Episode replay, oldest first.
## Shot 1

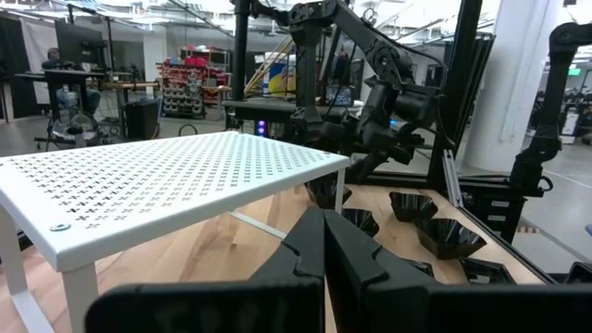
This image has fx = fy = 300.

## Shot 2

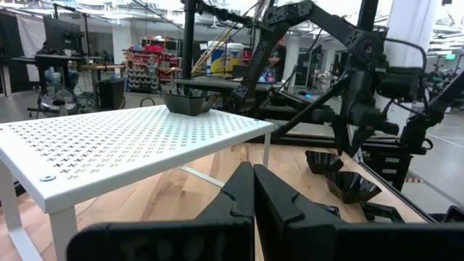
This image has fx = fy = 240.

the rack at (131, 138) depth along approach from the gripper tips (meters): 0.16
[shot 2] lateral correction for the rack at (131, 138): left
